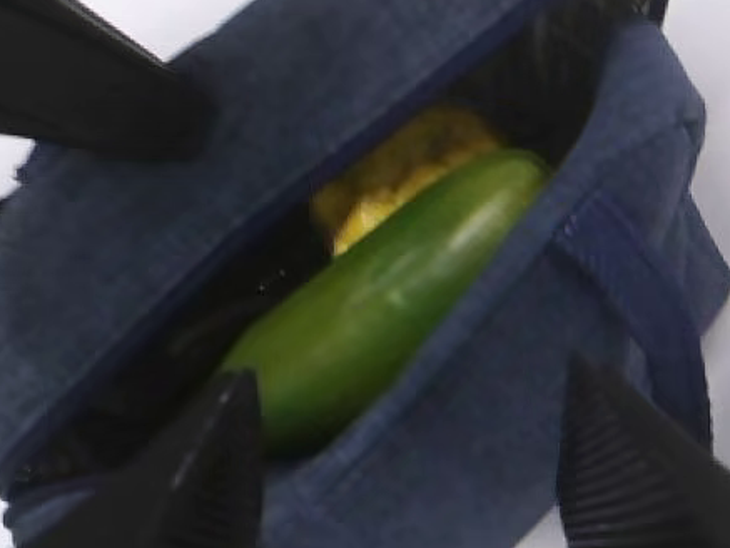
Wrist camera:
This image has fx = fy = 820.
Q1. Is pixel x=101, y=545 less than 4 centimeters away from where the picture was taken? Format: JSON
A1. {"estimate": false}

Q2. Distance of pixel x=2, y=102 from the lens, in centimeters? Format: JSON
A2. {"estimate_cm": 18.8}

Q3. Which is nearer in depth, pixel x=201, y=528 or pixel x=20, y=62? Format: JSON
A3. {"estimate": "pixel x=201, y=528"}

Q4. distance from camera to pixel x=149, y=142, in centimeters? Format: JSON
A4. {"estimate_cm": 20.5}

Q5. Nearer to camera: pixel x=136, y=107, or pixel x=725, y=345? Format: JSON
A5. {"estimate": "pixel x=136, y=107"}

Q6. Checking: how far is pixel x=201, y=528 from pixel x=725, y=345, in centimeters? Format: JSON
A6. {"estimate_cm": 28.4}

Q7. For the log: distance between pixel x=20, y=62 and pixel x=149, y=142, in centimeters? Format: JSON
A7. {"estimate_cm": 3.3}

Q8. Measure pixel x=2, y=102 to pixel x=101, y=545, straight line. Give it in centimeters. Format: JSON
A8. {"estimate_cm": 14.0}

